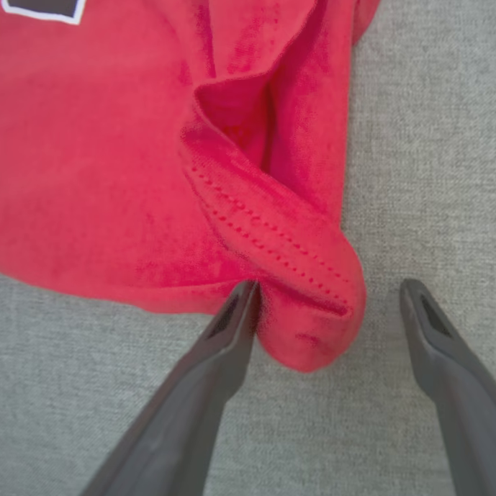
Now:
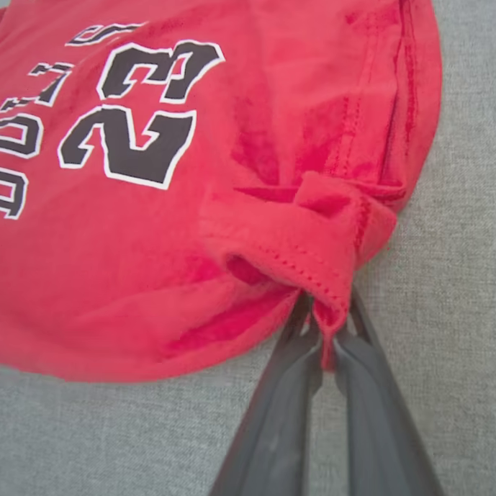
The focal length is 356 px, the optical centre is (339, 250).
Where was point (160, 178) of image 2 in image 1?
[69, 11]
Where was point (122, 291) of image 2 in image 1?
[24, 137]
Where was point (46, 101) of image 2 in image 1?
out of view
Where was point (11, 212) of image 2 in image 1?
out of view
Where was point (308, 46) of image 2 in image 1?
out of view
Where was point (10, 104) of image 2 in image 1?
out of view
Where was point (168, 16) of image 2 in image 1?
out of view
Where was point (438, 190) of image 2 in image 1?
[398, 12]
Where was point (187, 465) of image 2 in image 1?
[111, 326]
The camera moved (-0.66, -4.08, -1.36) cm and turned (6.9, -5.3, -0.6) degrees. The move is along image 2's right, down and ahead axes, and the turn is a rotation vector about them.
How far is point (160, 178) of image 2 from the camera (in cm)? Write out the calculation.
Match in image 1: (69, 11)
Lens distortion: too large to triangulate
Depth ~ 15.7 cm
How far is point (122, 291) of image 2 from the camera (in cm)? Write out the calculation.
Match in image 1: (24, 137)
Lens distortion: too large to triangulate
Depth ~ 14.3 cm
